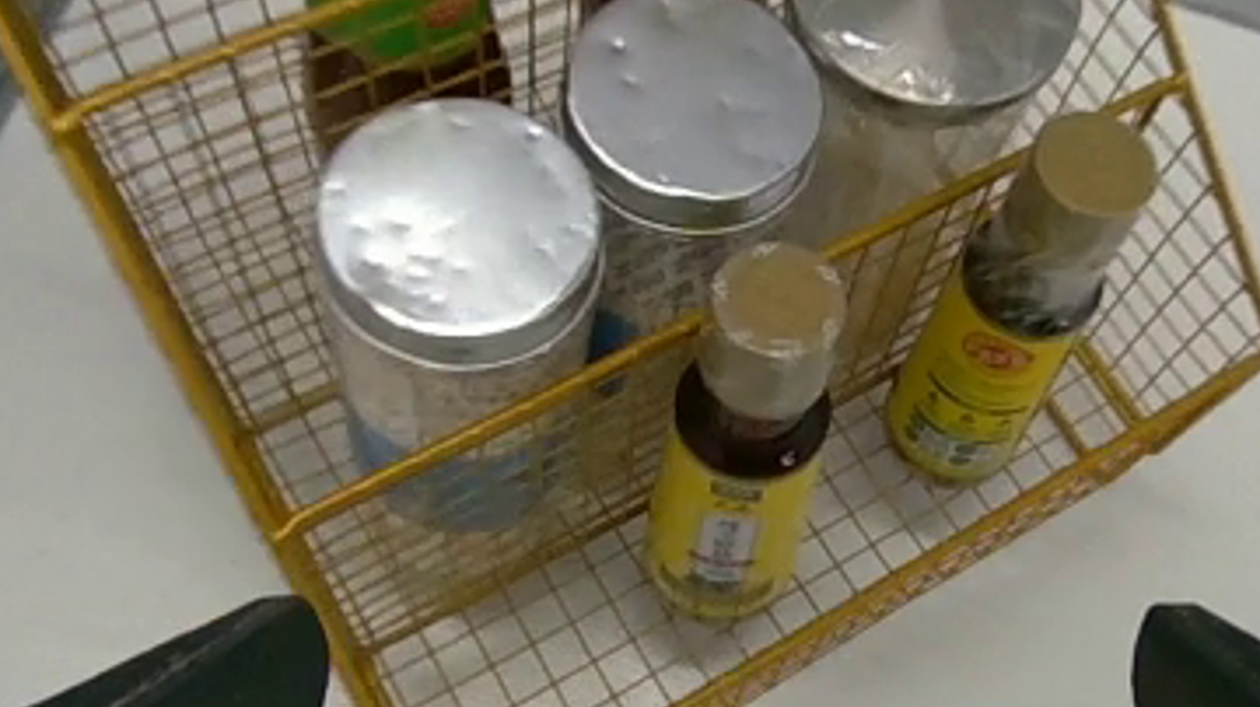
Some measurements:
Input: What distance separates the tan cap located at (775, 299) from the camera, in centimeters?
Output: approx. 27.7cm
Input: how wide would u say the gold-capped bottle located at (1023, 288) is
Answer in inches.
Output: approx. 1.3in
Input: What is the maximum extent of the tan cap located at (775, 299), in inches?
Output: approx. 1.4in
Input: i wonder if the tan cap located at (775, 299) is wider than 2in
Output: no
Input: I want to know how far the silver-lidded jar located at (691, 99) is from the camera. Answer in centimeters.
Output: approx. 29.7cm
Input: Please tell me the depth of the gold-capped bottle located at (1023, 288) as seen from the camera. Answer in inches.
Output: approx. 12.9in
